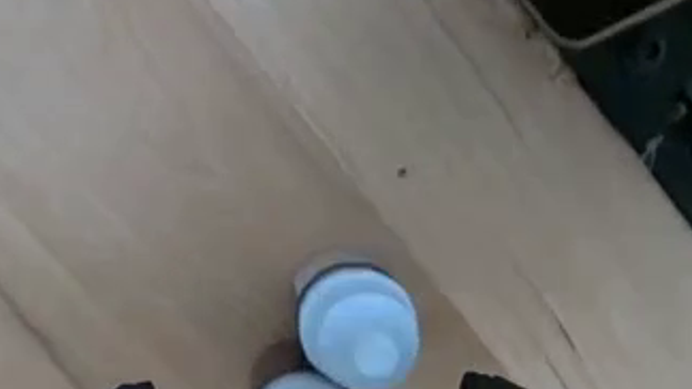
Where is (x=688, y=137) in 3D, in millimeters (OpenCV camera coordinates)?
(63, -10, 142)

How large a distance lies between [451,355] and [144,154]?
7.1 cm

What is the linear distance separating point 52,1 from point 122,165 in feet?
0.11

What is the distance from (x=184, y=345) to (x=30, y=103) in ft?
0.18

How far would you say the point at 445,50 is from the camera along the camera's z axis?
0.448ft

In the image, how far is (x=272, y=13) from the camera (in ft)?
0.44

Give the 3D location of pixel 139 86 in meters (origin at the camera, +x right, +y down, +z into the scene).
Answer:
(-0.039, -0.021, 0.130)

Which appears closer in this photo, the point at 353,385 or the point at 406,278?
the point at 353,385

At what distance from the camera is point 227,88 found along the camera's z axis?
0.434 feet

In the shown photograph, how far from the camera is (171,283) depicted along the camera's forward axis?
0.430ft

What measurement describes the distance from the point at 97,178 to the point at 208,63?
0.03 metres

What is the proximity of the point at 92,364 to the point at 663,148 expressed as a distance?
0.384 ft

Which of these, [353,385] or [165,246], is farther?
[165,246]

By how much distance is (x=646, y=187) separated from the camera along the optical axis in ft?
0.46

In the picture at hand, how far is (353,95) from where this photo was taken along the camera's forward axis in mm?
135

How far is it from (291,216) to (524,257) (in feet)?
0.15

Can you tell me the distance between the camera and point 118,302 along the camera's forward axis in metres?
0.13

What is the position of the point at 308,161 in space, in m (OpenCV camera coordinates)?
(-0.008, -0.006, 0.134)

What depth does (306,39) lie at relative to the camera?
0.439ft

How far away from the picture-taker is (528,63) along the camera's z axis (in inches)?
5.44
